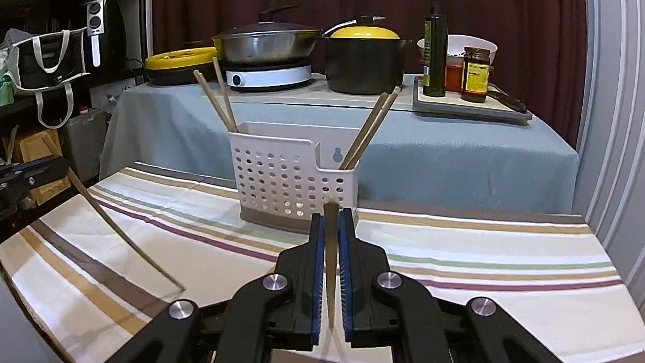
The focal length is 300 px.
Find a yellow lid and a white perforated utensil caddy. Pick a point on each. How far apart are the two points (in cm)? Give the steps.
Yellow lid: pixel (352, 31), depth ≈ 72.4 cm
White perforated utensil caddy: pixel (286, 171), depth ≈ 40.8 cm
Difference in the image plane ≈ 34.5 cm
Depth difference = 72.4 - 40.8 = 31.6 cm
Total distance = √(difference in the image plane² + depth difference²) = √(34.5² + 31.6²) = 46.8 cm
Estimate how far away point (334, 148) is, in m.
0.44
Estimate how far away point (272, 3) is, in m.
1.13
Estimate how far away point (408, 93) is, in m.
0.79
